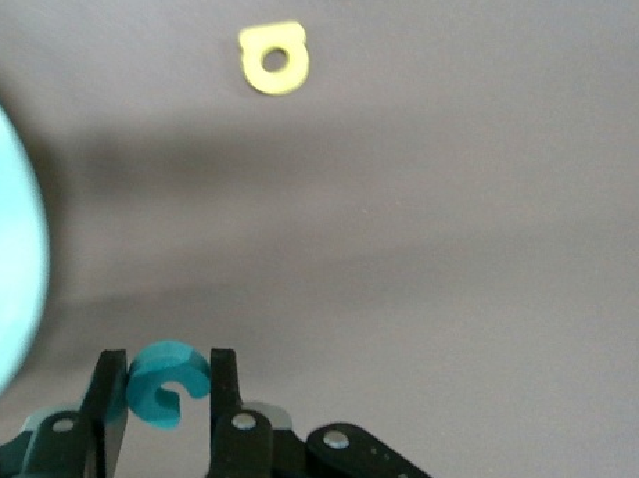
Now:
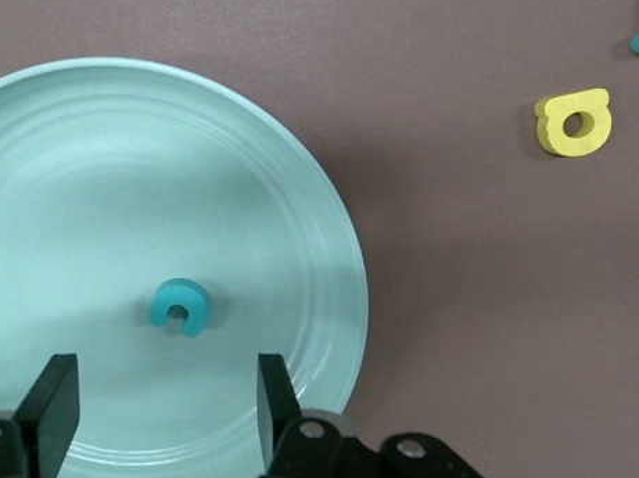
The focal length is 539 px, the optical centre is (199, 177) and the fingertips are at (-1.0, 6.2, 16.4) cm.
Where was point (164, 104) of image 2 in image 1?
out of view
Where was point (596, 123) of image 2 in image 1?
[291, 59]
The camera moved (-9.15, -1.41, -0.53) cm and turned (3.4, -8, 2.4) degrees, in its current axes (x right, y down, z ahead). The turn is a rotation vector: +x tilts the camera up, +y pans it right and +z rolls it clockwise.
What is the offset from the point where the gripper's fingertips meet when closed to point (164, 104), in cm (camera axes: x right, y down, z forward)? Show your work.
Same point in image 1: out of view, so can't triangulate
Estimated depth: about 20.7 cm
Right of the camera = (x - centre x) * depth / focal length = (164 - 199) * 20.7 / 539 = -1.3 cm
Down from the camera = (y - centre y) * depth / focal length = (104 - 177) * 20.7 / 539 = -2.8 cm
Offset = (right, down, depth) - fingertips = (-1.3, -2.8, 20.7) - (-1.0, 6.2, 16.4) = (-0.3, -9.0, 4.3) cm
Is that point where the fingertips would close? no
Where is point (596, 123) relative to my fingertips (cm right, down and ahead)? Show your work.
Same point in image 1: (291, 59)
Lens distortion: small
With the camera's turn undone = (291, 59) rotated by (-3.4, 8, -2.4) degrees = (365, 83)
Parallax in x = 365 - 596 = -231 px
Pixels from centre = 365 - 199 = 166 px
Depth = (focal length * move right - pixels from centre * move ahead) / parallax = (539 * (-9.15) - 166 * (-0.53)) / (-231) = (-4931.85 - (-87.98)) / (-231) = -4843.87 / (-231) = 21.0 cm
Right of the camera: about 15.6 cm
Down from the camera: about -2.2 cm
Offset = (right, down, depth) - fingertips = (15.6, -2.2, 21.0) - (-1.0, 6.2, 16.4) = (16.6, -8.4, 4.6) cm
Is that point where the fingertips would close? no
